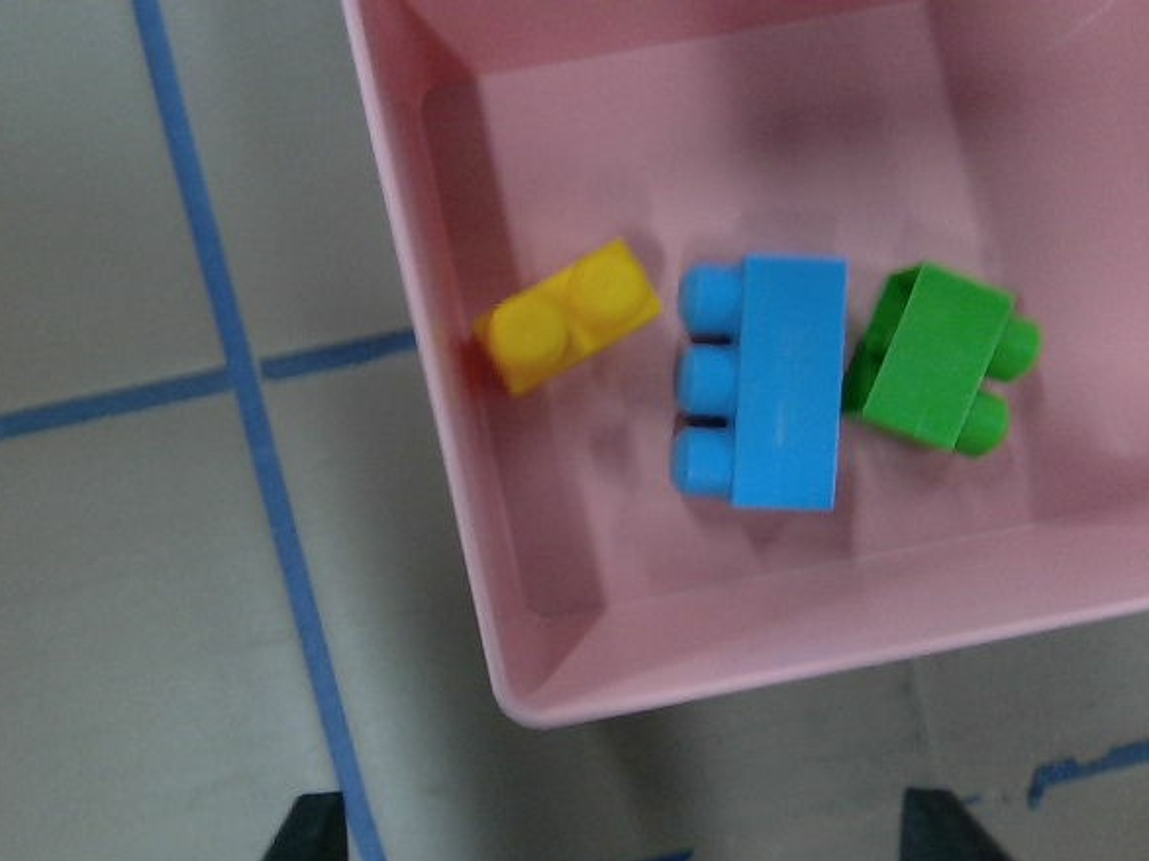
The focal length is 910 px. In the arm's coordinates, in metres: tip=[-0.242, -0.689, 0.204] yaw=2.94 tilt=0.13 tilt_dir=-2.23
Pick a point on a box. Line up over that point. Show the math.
Box: at (767, 628)
Going straight down, the gripper lands at: (568, 627)
Gap right in the picture ≈ 0.066 m
Gap up in the picture ≈ 0.004 m
Picture right, in the arm's axes = (cos(yaw), sin(yaw)) = (cos(2.94), sin(2.94)) = (-0.980, 0.200)
Picture up, in the arm's axes = (-sin(yaw), cos(yaw)) = (-0.200, -0.980)
Move = gap right × picture right + gap up × picture up = 0.066 × (-0.980, 0.200) + 0.004 × (-0.200, -0.980) = (-0.065, 0.009) m
Goal = tip + move = (-0.242, -0.689) + (-0.065, 0.009) = (-0.307, -0.680) m
Distance to move = √((-0.065)² + 0.009²) = 0.066 m
Lined up before the move (within 0.02 m)? 0.066 ≥ 0.02, so no
